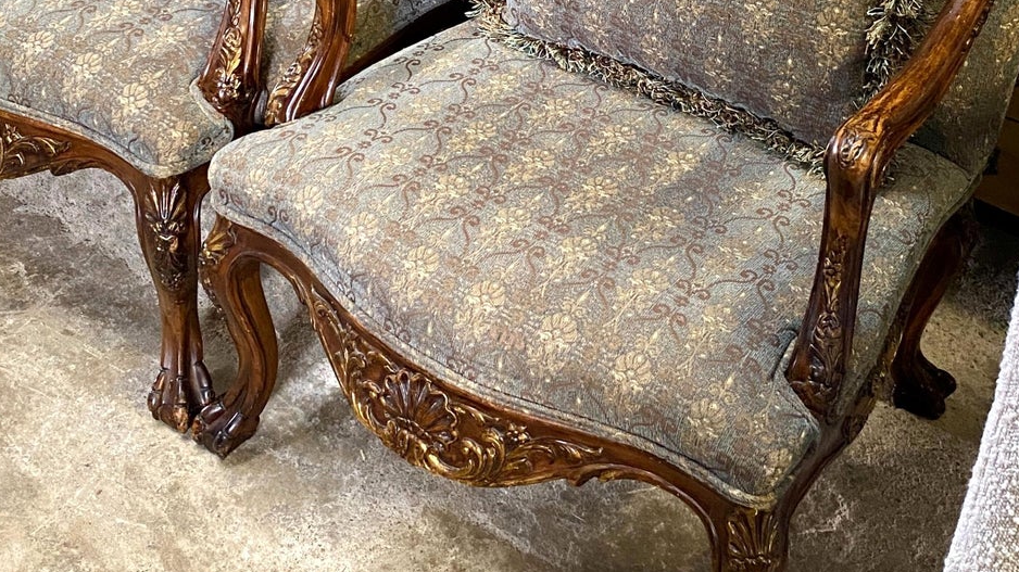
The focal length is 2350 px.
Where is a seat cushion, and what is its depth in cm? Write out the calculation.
Location: (574, 245)
Opposite edges: (234, 144), (881, 340)
Apparent size = √((881 − 234)² + (340 − 144)²) = 676 px
True size ≈ 64.5 cm
Distance = focal length × true size ÷ apparent size = 2350 × 64.5 ÷ 676 = 224.2 cm
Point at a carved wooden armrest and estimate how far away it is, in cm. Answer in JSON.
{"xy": [907, 112], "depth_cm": 213.8}
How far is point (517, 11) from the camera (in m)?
2.53
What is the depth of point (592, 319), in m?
2.15
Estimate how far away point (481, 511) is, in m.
2.53
